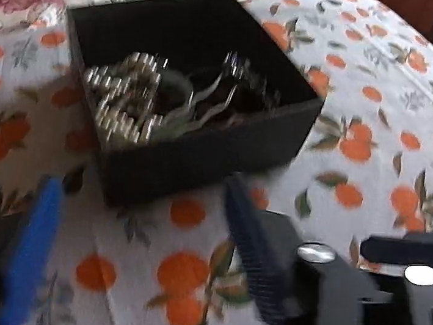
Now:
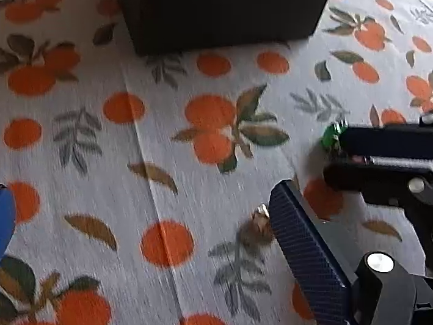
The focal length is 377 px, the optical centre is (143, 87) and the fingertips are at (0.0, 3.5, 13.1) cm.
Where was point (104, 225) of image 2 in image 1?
out of view
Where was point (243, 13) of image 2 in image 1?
[218, 161]
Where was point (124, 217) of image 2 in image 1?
out of view
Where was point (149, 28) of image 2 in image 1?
[114, 188]
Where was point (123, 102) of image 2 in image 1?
[95, 268]
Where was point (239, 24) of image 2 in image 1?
[214, 170]
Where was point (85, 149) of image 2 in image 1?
[60, 320]
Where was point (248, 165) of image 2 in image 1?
out of view
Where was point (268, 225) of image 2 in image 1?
out of view
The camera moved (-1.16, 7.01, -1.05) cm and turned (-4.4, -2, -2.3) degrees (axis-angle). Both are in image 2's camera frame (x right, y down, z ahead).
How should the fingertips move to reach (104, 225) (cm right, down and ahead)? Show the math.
In image 1: out of view, so can't triangulate
Depth by eye ≈ 15.0 cm
Right of the camera ≈ -1.7 cm
Down from the camera ≈ 5.7 cm
Offset = (right, down, depth) − fingertips = (-1.7, 5.7, 15.0) − (0.0, 3.5, 13.1) = (-1.7, 2.2, 1.9) cm
Between the fingers? no
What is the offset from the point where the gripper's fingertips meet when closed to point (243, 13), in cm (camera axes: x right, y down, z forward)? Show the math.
In image 1: (218, 161)
Lens distortion: small
Without the rotation = (218, 161) rotated by (4.4, 2, 2.3) degrees = (228, 135)
Shift in y = 135 − 13 = 122 px
Pixels from centre = 135 − 87 = 48 px
Depth = (focal length × move down − pixels from centre × move ahead) ÷ shift = (377 × 7.01 − 48 × (-1.05)) ÷ 122 = (2642.77 − (-50.4)) ÷ 122 = 2693.17 ÷ 122 = 22.1 cm
Right of the camera ≈ 6.1 cm
Down from the camera ≈ -4.5 cm
Offset = (right, down, depth) − fingertips = (6.1, -4.5, 22.1) − (0.0, 3.5, 13.1) = (6.1, -8.0, 9.0) cm
Between the fingers? no
